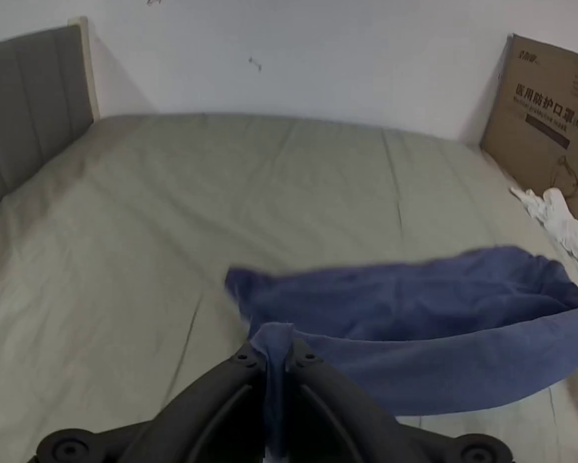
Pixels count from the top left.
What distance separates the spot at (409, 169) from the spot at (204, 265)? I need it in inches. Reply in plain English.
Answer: I'd say 21.7 inches.
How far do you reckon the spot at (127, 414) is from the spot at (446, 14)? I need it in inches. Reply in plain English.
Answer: I get 47.8 inches.
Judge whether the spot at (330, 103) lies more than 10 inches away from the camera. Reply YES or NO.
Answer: YES
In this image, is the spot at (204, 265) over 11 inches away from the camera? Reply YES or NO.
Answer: YES
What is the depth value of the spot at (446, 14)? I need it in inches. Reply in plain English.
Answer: Its depth is about 26.2 inches.
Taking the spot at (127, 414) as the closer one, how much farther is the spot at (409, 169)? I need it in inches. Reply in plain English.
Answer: Roughly 18.1 inches.
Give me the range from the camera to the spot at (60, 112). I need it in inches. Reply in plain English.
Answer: The spot at (60, 112) sits about 23.6 inches away.
